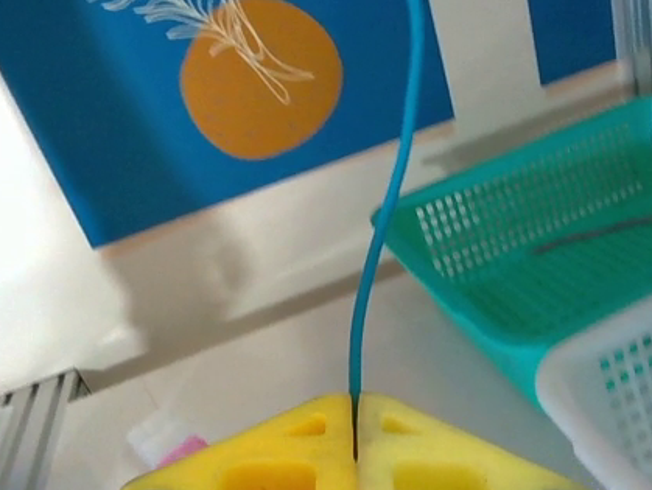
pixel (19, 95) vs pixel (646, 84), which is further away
pixel (646, 84)
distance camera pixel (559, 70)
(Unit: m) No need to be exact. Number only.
0.68
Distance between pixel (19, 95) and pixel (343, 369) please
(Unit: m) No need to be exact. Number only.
0.39
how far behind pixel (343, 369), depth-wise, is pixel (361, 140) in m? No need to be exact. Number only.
0.10
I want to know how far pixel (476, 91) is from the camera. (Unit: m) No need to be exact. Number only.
0.66
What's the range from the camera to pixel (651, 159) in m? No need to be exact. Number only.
0.63
